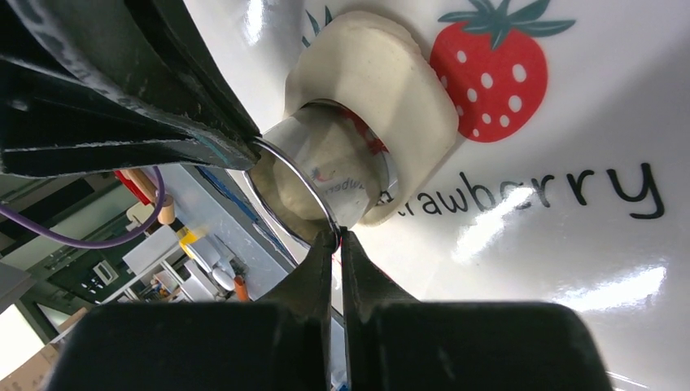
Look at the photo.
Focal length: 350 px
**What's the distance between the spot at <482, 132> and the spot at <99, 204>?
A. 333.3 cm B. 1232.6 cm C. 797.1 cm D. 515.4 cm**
D

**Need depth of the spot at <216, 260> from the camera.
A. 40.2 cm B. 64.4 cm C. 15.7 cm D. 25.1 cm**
B

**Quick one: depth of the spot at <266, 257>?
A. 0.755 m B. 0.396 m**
B

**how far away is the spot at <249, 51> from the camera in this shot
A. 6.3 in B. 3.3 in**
A

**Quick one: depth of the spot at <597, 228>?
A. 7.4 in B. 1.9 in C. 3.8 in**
C

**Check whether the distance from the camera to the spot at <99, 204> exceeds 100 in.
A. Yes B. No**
A

